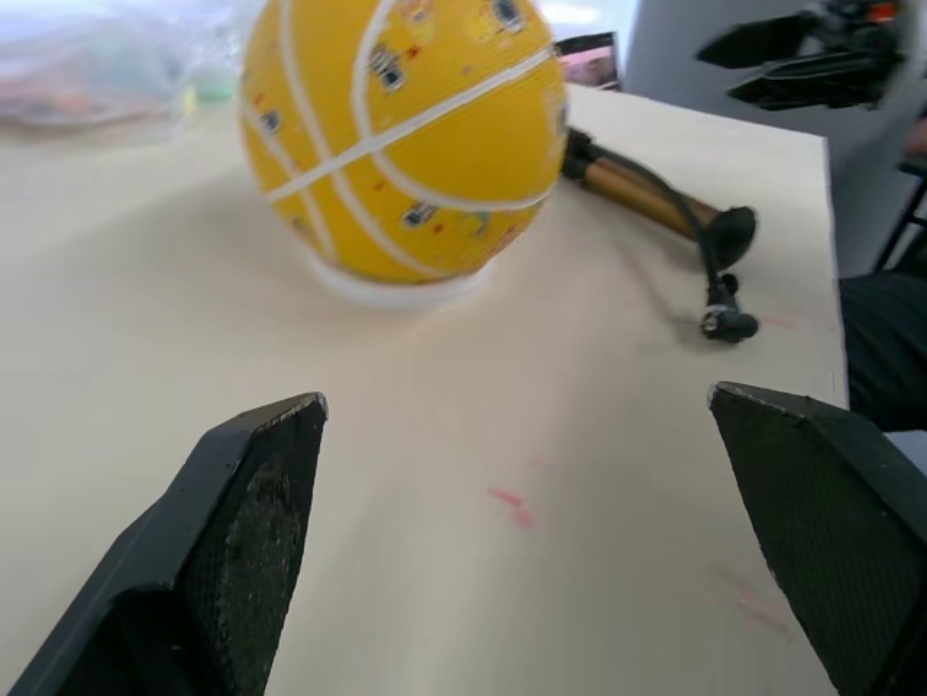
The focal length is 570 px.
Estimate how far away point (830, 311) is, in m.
0.370
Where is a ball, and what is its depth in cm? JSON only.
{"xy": [407, 138], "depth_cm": 23.9}
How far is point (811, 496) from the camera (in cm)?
7.4
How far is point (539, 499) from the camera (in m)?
0.221
